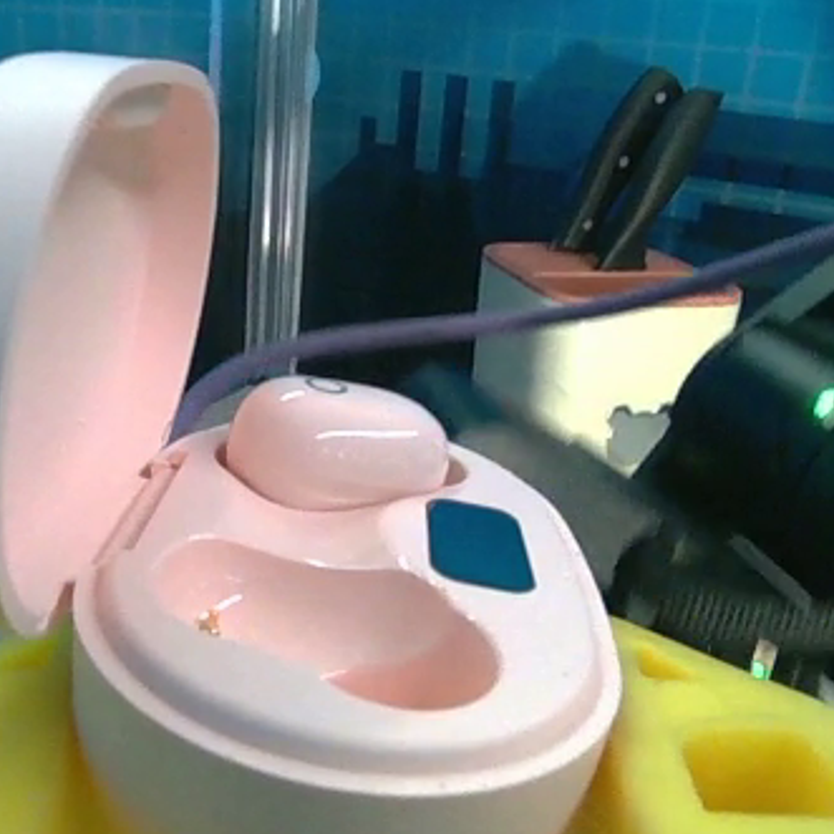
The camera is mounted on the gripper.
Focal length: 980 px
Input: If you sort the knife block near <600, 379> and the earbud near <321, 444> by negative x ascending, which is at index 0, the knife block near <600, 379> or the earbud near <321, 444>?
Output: the knife block
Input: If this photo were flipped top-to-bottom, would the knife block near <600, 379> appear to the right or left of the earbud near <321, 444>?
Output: right
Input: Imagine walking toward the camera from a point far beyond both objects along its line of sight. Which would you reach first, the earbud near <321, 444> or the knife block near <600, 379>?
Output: the knife block
